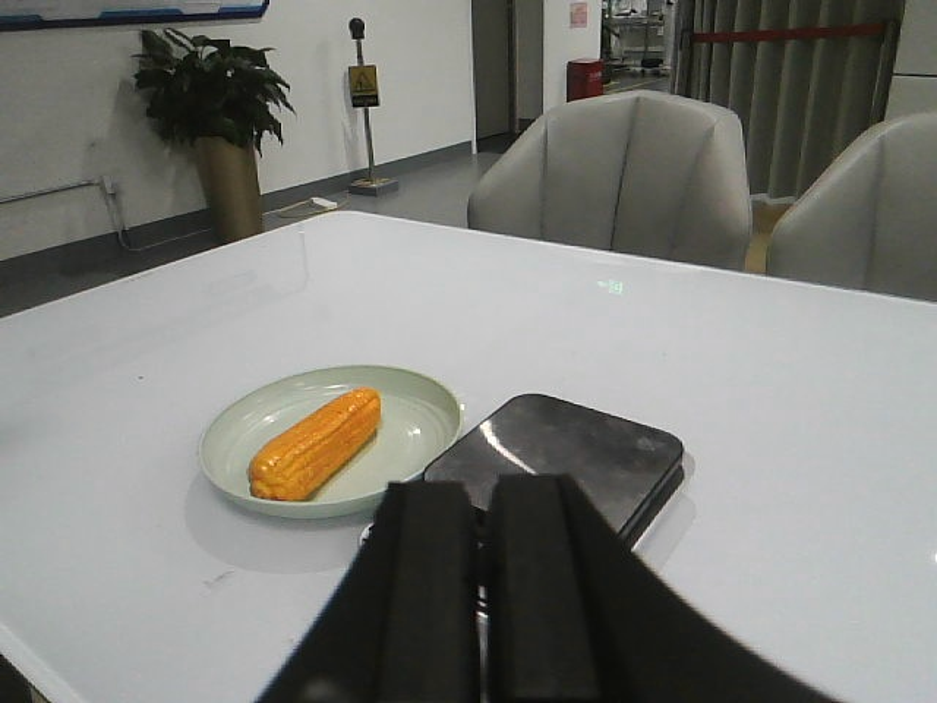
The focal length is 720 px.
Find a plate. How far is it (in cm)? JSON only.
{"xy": [420, 416], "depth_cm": 59.2}
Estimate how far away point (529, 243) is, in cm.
103.3
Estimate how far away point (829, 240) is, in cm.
102.4
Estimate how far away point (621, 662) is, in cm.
7.0
